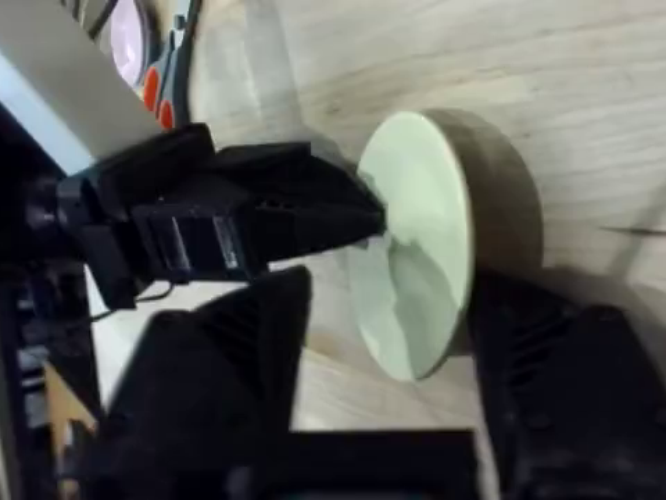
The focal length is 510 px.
**Question:** Which is the far one, the spot at pixel (379,193) or the spot at pixel (192,296)?
**Answer:** The spot at pixel (192,296).

**Question:** Next, the distance between the spot at pixel (389,359) and the spot at pixel (192,296). No need to be exact.
**Answer:** 30cm.

**Question:** Please tell me the depth of the spot at pixel (389,359) as seen from the camera. No need to be exact.
**Answer:** 23cm.

